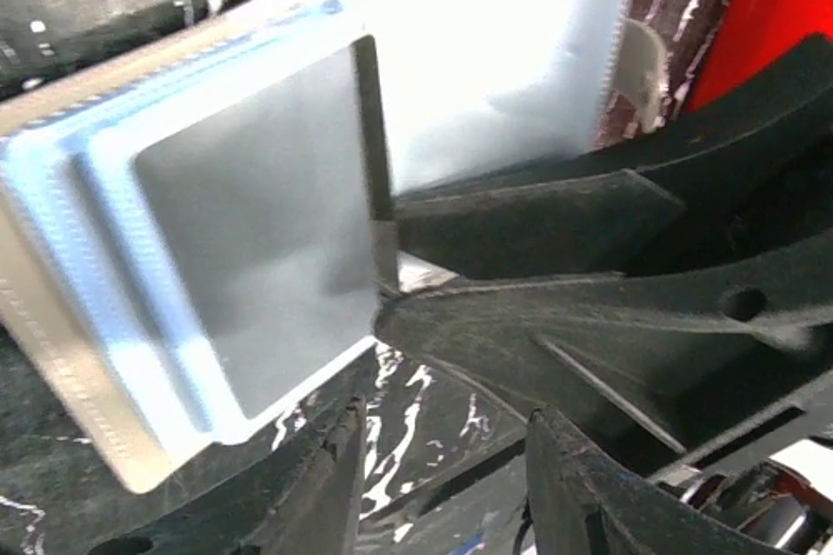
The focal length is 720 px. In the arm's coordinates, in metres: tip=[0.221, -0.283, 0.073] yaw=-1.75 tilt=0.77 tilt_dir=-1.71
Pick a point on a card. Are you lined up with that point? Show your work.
Card: at (252, 234)
Where the gripper would land if lowered straight down: (296, 291)
Error right in the picture: about -0.007 m
Error up in the picture: about 0.021 m
Picture right, in the arm's axes = (cos(yaw), sin(yaw)) = (cos(-1.75), sin(-1.75)) = (-0.178, -0.984)
Picture up, in the arm's axes = (-sin(yaw), cos(yaw)) = (0.984, -0.178)
Move = error right * picture right + error up * picture up = -0.007 * (-0.178, -0.984) + 0.021 * (0.984, -0.178) = (0.022, 0.003) m
Goal = tip + move = (0.221, -0.283) + (0.022, 0.003) = (0.243, -0.280) m
Length of the move = sqrt(0.022^2 + 0.003^2) = 0.022 m
Lined up (within 0.02 m)? 0.022 >= 0.02, so no
